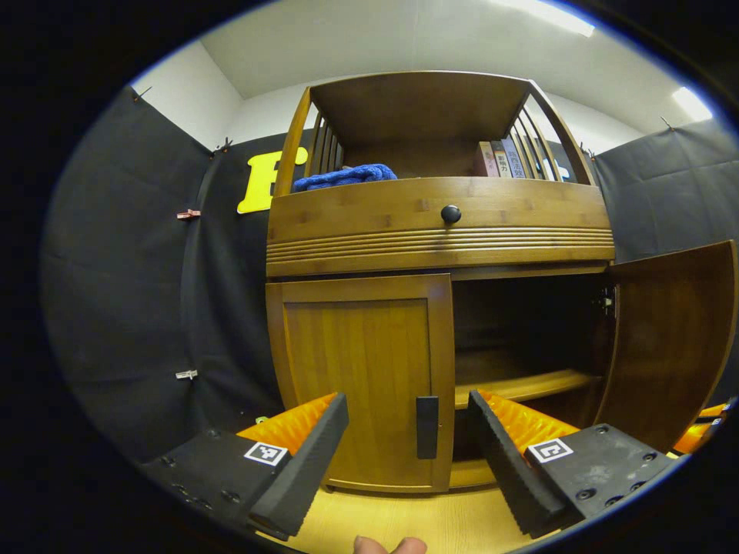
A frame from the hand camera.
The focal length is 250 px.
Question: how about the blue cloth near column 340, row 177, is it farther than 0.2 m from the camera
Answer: yes

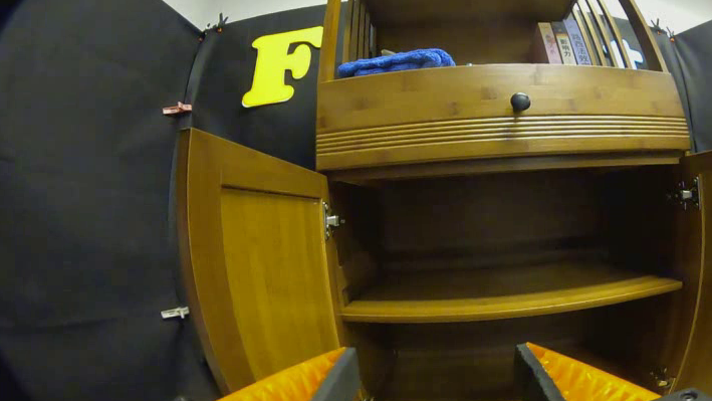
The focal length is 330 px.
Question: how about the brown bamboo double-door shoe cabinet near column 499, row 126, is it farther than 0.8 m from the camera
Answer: no

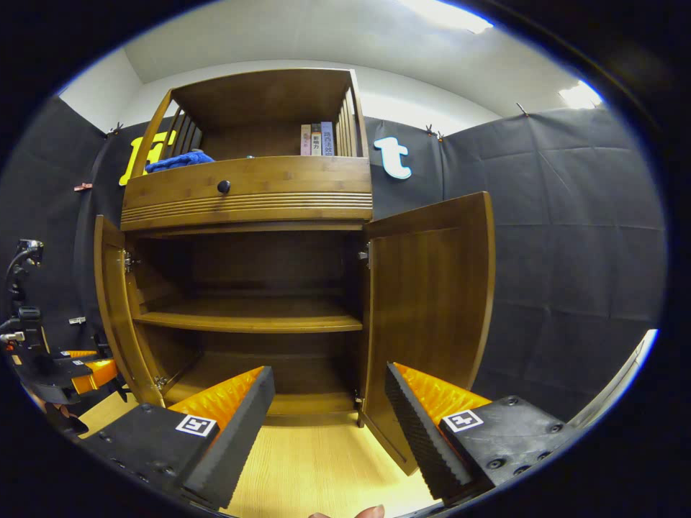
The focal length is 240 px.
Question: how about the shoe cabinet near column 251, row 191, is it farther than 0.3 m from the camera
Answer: yes

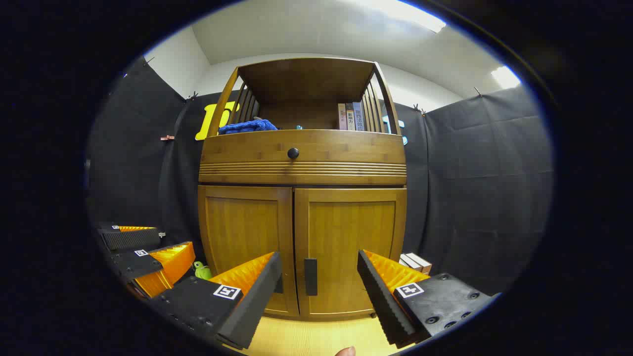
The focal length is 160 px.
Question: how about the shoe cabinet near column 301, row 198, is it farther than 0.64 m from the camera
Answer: no

